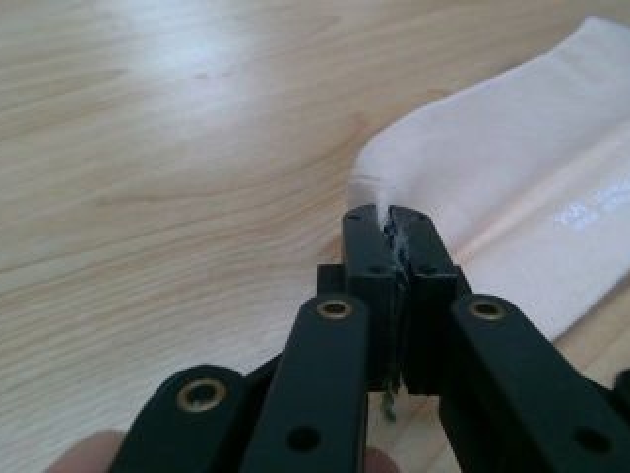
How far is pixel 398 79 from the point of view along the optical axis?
0.590 ft

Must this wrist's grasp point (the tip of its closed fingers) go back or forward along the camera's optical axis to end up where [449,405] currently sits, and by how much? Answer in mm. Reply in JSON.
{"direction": "back", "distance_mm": 36}

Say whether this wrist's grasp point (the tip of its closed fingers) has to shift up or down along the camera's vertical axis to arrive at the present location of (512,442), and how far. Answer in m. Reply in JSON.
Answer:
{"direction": "down", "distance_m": 0.018}

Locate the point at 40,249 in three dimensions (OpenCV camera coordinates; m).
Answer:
(-0.079, 0.004, 0.128)

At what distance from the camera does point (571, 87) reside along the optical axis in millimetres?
152

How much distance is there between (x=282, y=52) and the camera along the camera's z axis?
18.3cm

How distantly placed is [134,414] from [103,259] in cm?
4.6

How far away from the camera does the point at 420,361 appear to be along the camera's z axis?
0.272 feet

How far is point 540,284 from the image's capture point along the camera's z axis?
0.116 m

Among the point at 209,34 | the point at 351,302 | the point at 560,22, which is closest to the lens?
the point at 351,302

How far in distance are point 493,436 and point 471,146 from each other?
0.299 feet

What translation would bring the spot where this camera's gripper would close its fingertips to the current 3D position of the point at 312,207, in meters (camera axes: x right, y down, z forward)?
(-0.017, -0.017, 0.030)

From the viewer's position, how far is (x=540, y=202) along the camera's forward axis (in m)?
0.137

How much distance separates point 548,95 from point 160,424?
0.156 m

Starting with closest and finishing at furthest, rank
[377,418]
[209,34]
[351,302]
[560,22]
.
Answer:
[351,302], [377,418], [209,34], [560,22]

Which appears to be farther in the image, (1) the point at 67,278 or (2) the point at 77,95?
(2) the point at 77,95

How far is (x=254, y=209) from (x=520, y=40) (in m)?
0.162

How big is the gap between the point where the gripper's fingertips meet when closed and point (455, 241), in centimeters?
2.8

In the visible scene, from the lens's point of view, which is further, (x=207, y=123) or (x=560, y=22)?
(x=560, y=22)

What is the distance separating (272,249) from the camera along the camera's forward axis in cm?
13.3

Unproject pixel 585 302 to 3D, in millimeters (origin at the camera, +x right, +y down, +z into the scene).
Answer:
(78, 19, 118)

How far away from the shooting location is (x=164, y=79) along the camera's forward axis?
0.551 feet

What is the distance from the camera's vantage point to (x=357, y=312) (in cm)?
7.3

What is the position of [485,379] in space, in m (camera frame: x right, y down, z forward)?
(0.024, 0.020, 0.060)

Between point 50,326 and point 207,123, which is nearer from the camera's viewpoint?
point 50,326

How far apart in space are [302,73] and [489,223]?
98 mm

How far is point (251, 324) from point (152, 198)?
0.053 m
